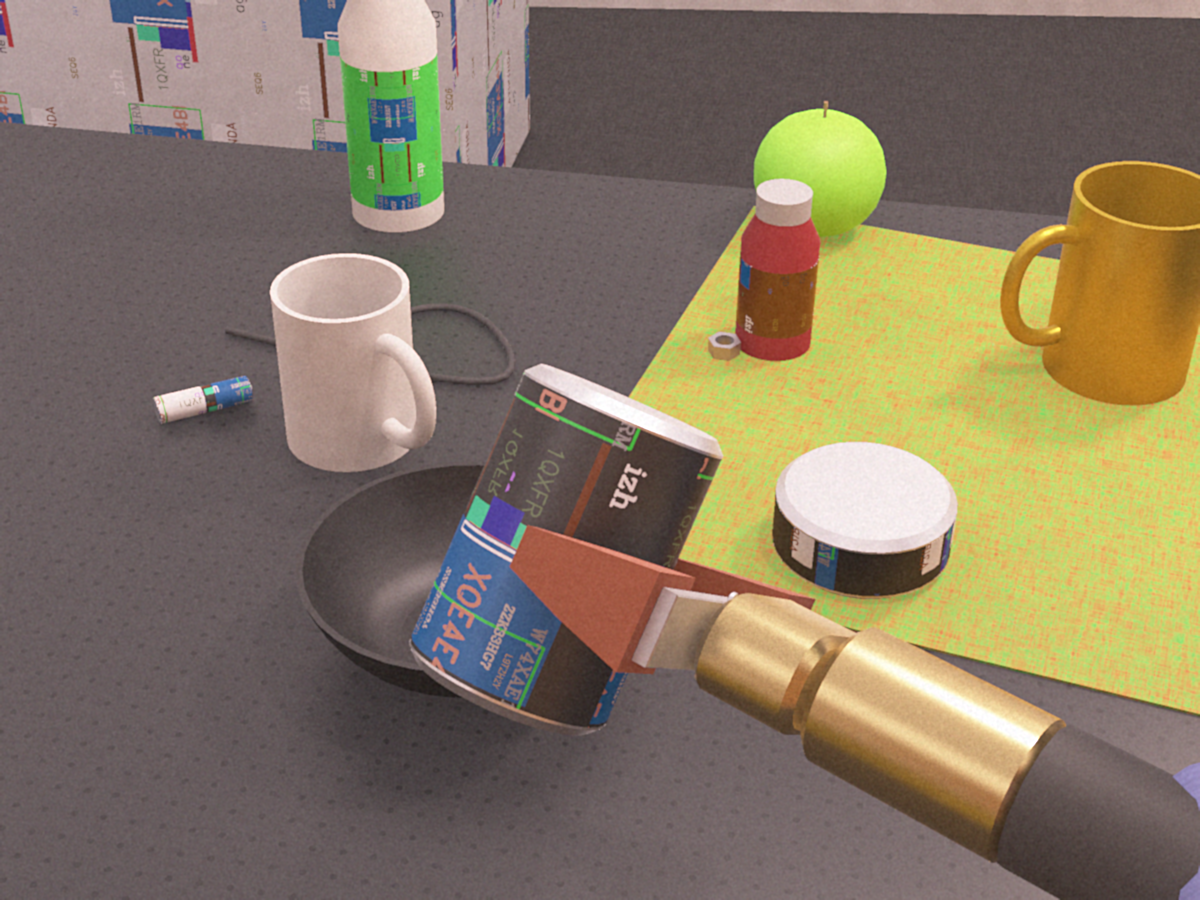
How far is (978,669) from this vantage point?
0.763 m

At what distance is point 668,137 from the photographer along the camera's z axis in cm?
303.7

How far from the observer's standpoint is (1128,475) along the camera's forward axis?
88.1 cm

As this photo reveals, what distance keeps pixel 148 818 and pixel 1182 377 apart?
0.589m

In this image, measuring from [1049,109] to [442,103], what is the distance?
1252 millimetres

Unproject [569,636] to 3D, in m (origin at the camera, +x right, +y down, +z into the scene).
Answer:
(-0.010, 0.061, 0.562)

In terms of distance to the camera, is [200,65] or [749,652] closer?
[749,652]

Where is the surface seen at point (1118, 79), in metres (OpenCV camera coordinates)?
(0.984, -0.703, 3.268)

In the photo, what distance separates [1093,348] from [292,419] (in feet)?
1.394

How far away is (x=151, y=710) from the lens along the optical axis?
73.6cm

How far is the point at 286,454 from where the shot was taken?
35.05 inches

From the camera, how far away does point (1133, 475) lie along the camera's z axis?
0.881 meters

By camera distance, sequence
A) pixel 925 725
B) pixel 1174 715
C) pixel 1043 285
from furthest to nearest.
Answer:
pixel 1043 285
pixel 1174 715
pixel 925 725

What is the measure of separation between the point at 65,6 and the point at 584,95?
1.012m

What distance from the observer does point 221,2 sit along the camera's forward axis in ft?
8.043

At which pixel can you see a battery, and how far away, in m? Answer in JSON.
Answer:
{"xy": [203, 399], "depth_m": 0.911}

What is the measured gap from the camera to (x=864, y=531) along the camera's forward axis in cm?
78.3

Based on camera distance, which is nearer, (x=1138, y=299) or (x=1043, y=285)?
(x=1138, y=299)
